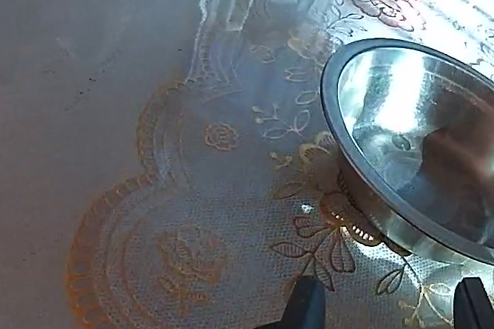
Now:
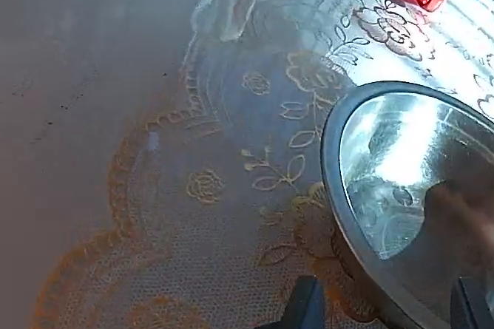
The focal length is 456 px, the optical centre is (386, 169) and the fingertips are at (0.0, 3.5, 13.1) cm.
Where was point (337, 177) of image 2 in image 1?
[339, 120]
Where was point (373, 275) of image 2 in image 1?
[380, 202]
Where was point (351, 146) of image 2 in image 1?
[348, 95]
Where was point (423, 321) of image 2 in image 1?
[427, 239]
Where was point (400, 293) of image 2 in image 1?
[404, 219]
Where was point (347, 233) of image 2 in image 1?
[353, 167]
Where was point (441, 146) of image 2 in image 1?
[432, 95]
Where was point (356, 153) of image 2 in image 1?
[354, 103]
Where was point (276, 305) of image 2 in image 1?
[290, 233]
